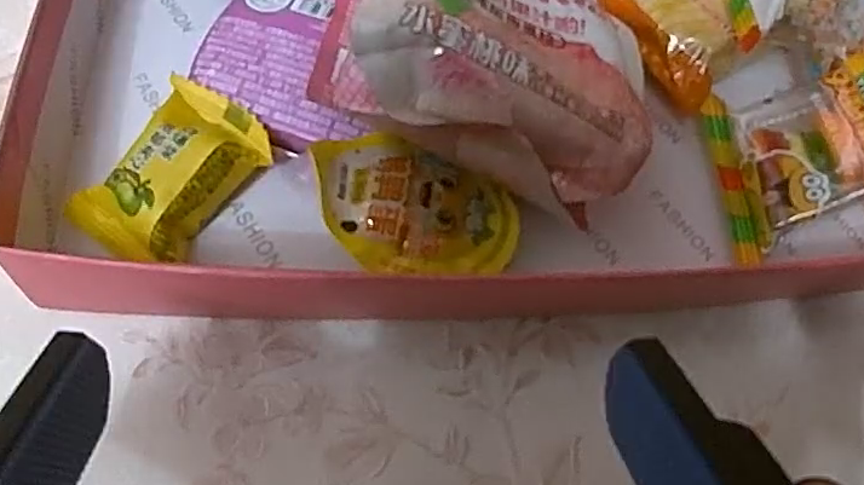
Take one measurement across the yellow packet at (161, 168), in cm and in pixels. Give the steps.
True span: about 2.4 cm
Endpoints: (133, 144), (215, 213)
Span in the image = sqrt((215 - 133)^2 + (213 - 144)^2) = 107 px
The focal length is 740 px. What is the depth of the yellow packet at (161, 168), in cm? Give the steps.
Distance from the camera = focal length * true span / span in the image = 740 * 2.4 / 107 = 16.6 cm
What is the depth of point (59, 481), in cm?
8.9
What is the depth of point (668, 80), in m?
0.185
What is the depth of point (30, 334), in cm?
15.4
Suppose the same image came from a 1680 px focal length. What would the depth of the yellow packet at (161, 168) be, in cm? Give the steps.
Distance from the camera = focal length * true span / span in the image = 1680 * 2.4 / 107 = 37.7 cm
